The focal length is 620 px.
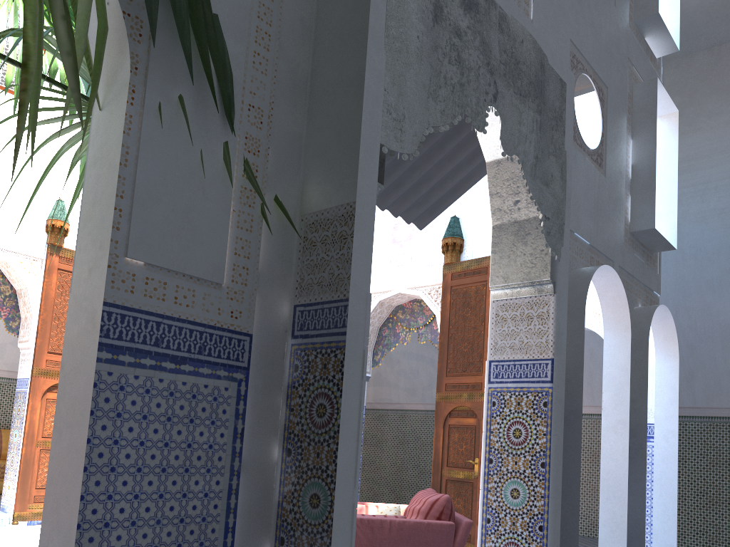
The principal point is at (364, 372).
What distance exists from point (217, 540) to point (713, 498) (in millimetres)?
5847

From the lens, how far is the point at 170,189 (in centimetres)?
144

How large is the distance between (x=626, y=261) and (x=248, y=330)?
2.97 metres

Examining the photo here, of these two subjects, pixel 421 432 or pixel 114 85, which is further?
pixel 421 432

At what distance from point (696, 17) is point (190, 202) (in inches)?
261

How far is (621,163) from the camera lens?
3789 mm

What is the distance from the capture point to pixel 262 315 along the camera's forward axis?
5.45ft

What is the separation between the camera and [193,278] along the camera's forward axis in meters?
1.49

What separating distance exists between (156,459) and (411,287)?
15.1 ft

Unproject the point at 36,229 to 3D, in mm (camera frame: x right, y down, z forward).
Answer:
(-2963, -1286, 5636)

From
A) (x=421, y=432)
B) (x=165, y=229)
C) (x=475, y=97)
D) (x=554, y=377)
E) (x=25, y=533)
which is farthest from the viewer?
(x=421, y=432)

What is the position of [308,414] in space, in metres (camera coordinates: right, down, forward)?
(-0.15, 0.11, 1.64)

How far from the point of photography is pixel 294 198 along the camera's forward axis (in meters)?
1.76

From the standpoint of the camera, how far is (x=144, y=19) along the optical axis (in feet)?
4.61

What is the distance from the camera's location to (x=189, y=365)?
58.0 inches

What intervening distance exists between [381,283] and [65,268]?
2938 mm

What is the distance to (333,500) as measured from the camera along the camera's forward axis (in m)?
1.54

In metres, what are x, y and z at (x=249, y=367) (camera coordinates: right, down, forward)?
(-0.30, -0.01, 1.61)

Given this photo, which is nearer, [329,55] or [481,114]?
[329,55]

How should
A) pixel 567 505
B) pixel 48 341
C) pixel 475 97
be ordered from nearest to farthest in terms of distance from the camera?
pixel 475 97 < pixel 567 505 < pixel 48 341

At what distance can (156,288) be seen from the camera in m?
1.41

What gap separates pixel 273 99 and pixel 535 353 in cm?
134
